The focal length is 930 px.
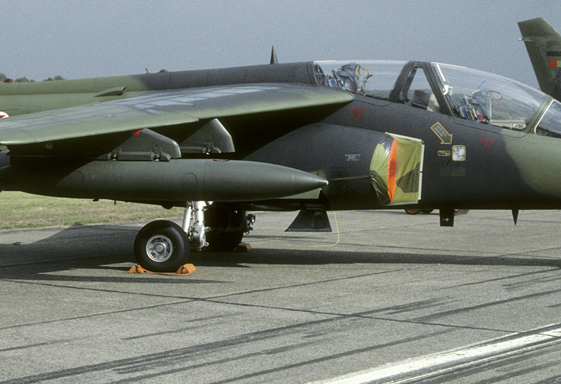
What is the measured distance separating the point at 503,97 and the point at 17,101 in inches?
293

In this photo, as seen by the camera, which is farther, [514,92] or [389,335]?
[514,92]

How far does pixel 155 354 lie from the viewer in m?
7.26

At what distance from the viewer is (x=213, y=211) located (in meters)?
14.4

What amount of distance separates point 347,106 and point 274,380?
21.8 feet

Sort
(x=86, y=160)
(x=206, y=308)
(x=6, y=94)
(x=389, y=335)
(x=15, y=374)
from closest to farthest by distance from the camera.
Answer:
(x=15, y=374) < (x=389, y=335) < (x=206, y=308) < (x=86, y=160) < (x=6, y=94)

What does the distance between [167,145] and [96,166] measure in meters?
0.93

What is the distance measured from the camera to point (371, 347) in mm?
7454

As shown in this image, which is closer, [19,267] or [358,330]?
[358,330]

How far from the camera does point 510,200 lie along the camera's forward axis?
12033mm

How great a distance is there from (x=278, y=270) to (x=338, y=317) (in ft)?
12.0

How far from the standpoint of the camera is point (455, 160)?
12066 millimetres

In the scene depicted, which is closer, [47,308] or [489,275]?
[47,308]

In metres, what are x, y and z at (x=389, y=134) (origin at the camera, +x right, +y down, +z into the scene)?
(1.44, -0.77, 12.24)

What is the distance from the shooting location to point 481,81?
12.4 meters

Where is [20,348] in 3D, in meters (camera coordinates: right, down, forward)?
(-2.11, 1.26, 7.52)

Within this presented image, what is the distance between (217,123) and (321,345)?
514cm

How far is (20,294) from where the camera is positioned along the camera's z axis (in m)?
10.3

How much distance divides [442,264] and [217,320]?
4994 mm

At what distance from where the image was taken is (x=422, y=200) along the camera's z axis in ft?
40.6

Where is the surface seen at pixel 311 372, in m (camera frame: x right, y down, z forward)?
(0.22, 1.28, 6.63)

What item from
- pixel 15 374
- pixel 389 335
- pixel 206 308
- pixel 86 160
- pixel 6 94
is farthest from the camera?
pixel 6 94

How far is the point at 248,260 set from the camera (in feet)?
44.8
